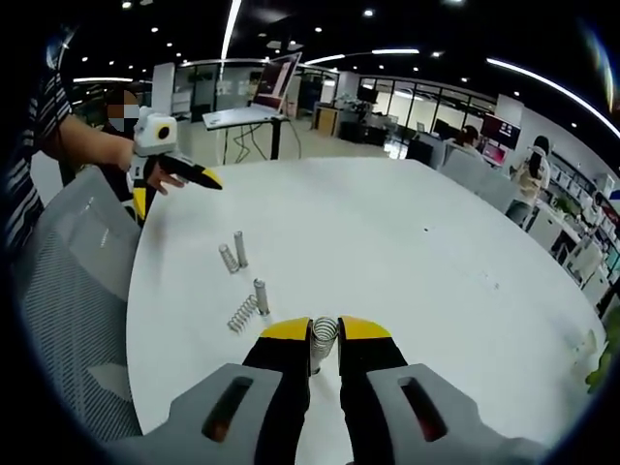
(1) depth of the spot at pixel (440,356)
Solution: About 19.2 cm from the camera.
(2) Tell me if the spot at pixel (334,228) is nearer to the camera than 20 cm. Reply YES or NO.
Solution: NO
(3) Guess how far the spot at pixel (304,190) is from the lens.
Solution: Maybe 51.2 cm.
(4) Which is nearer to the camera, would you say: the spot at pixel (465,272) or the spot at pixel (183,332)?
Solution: The spot at pixel (183,332), it seems.
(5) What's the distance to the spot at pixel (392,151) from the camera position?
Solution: Around 493.7 cm.
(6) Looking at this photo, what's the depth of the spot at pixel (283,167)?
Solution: 63.7 cm from the camera.
